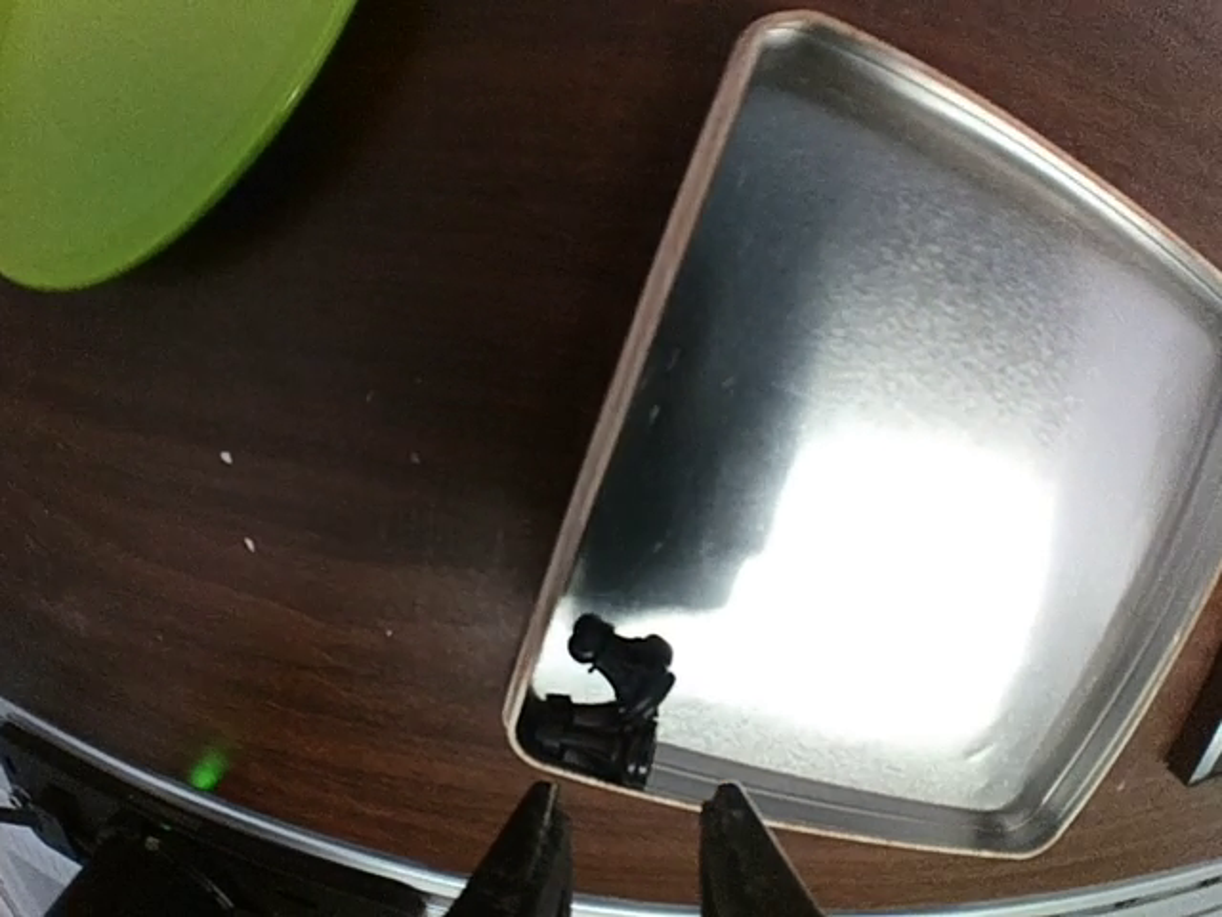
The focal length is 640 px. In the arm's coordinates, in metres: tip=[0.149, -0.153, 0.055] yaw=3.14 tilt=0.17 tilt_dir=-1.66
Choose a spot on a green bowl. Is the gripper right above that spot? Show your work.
Green bowl: at (138, 104)
Going straight down, the gripper lands at: (631, 661)
Gap right in the picture ≈ -0.117 m
Gap up in the picture ≈ 0.133 m
Picture right, in the arm's axes = (cos(yaw), sin(yaw)) = (cos(3.14), sin(3.14)) = (-1.000, 0.002)
Picture up, in the arm's axes = (-sin(yaw), cos(yaw)) = (-0.002, -1.000)
Move = gap right · picture right + gap up · picture up = -0.117 · (-1.000, 0.002) + 0.133 · (-0.002, -1.000) = (0.117, -0.133) m
Goal = tip + move = (0.149, -0.153) + (0.117, -0.133) = (0.266, -0.286) m
Distance to move = √(0.117² + (-0.133)²) = 0.177 m
Lined up (within 0.02 m)? 0.177 ≥ 0.02, so no
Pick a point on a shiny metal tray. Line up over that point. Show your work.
Shiny metal tray: at (902, 476)
Going straight down, the gripper lands at: (631, 661)
Gap right in the picture ≈ 0.058 m
Gap up in the picture ≈ 0.042 m
Picture right, in the arm's axes = (cos(yaw), sin(yaw)) = (cos(3.14), sin(3.14)) = (-1.000, 0.002)
Picture up, in the arm's axes = (-sin(yaw), cos(yaw)) = (-0.002, -1.000)
Move = gap right · picture right + gap up · picture up = 0.058 · (-1.000, 0.002) + 0.042 · (-0.002, -1.000) = (-0.058, -0.042) m
Goal = tip + move = (0.149, -0.153) + (-0.058, -0.042) = (0.091, -0.195) m
Distance to move = √((-0.058)² + (-0.042)²) = 0.072 m
Lined up before the move (within 0.02 m)? 0.072 ≥ 0.02, so no
